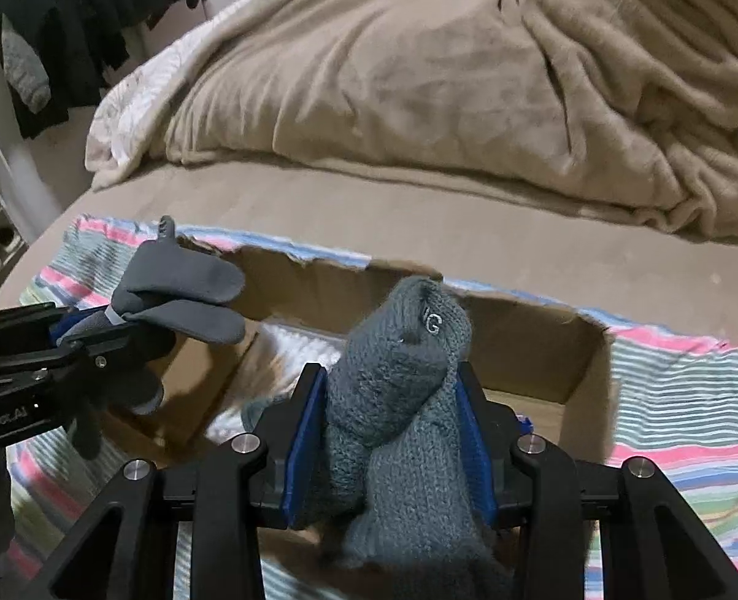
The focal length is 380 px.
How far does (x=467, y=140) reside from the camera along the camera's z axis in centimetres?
31.6

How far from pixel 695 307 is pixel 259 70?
1.716 feet

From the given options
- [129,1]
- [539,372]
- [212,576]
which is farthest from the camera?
[129,1]

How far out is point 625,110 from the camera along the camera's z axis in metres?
0.242

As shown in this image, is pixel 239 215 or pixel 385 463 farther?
pixel 239 215

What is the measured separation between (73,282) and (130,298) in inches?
11.19

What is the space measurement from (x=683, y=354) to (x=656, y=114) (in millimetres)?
216

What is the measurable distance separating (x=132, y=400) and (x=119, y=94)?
0.773 m

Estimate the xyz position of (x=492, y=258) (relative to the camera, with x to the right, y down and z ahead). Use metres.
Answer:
(0.100, -0.033, 0.293)

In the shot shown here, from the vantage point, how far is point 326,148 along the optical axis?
401 mm

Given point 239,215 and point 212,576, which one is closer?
point 212,576

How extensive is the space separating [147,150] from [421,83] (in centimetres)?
48.7

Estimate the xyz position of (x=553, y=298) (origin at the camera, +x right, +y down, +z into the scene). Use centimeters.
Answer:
(13.7, 0.1, 25.8)

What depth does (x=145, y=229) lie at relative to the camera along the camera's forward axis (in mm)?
359

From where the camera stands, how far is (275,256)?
0.196 meters

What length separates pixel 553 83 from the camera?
0.264 m

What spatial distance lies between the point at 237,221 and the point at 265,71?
0.189 metres

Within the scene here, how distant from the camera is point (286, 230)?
36.0cm

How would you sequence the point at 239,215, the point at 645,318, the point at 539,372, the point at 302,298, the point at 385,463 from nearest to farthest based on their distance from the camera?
1. the point at 385,463
2. the point at 539,372
3. the point at 302,298
4. the point at 645,318
5. the point at 239,215

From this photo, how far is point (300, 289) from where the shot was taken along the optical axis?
0.666 feet

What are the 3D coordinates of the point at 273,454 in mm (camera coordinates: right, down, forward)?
(-22, 35, 79)

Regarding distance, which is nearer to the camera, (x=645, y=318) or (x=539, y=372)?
(x=539, y=372)

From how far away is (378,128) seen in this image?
351 mm
